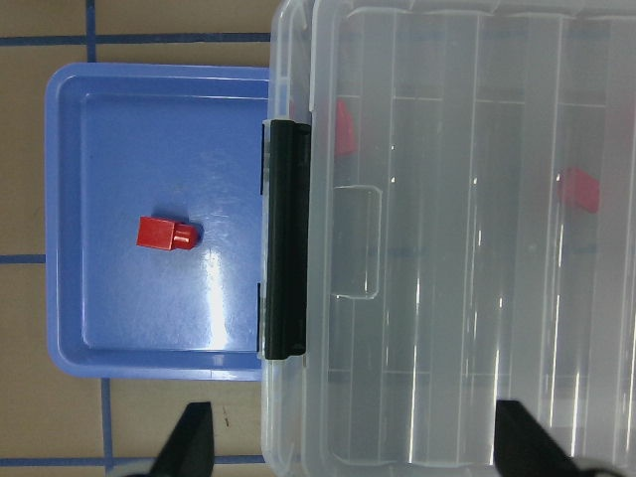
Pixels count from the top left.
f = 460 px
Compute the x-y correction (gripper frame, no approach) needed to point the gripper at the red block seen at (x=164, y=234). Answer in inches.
left by 7.0 / up by 1.2
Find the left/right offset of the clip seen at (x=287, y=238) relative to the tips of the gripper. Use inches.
left by 1.5
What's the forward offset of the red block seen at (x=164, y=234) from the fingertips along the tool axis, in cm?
33.3
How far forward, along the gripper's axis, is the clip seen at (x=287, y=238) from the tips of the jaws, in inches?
7.4
